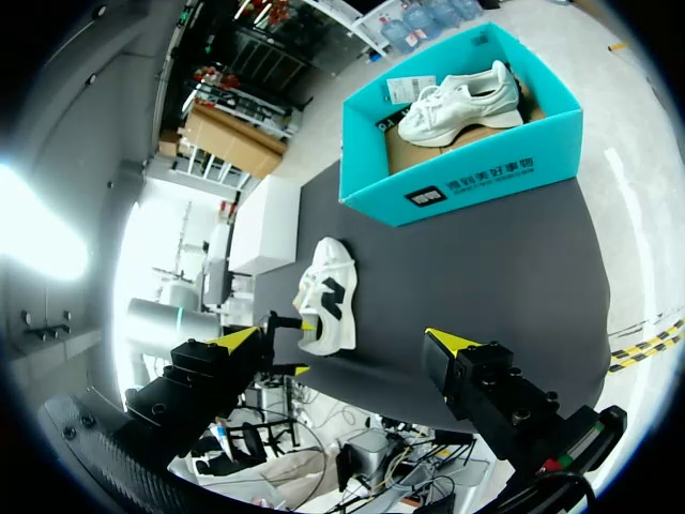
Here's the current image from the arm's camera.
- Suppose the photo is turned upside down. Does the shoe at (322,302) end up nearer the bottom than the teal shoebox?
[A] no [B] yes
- A
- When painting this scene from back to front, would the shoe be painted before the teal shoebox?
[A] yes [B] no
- A
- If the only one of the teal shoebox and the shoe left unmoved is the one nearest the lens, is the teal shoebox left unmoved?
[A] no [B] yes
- B
